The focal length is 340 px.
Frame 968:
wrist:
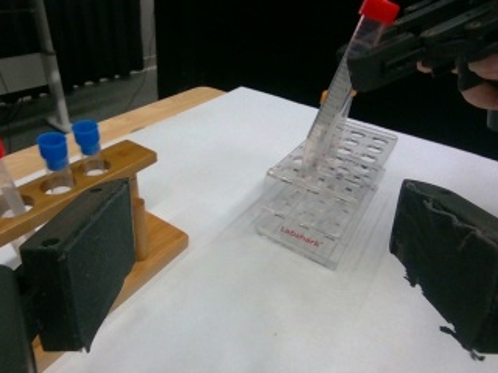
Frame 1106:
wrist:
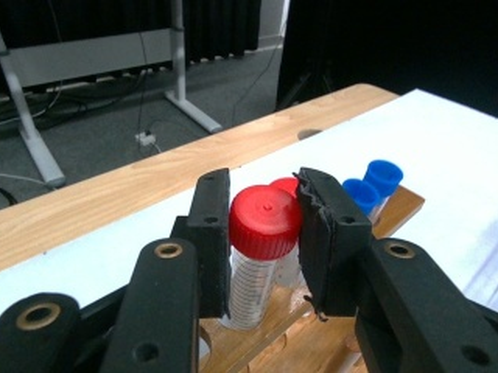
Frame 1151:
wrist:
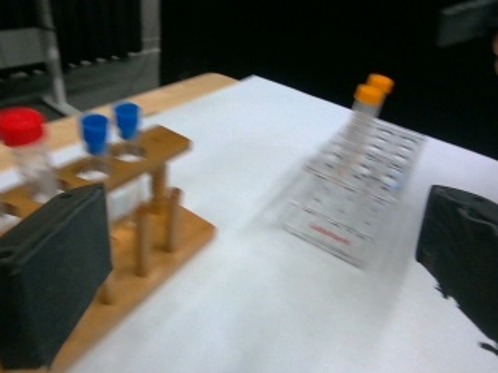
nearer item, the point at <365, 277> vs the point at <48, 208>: the point at <48, 208>
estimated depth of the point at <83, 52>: 85.0 inches
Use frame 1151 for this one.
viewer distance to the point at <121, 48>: 94.9 inches
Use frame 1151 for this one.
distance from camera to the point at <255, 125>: 19.4 inches
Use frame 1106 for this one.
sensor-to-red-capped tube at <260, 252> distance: 3.5 inches
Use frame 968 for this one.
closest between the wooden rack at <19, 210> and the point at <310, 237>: the wooden rack at <19, 210>
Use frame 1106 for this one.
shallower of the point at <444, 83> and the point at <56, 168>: the point at <444, 83>
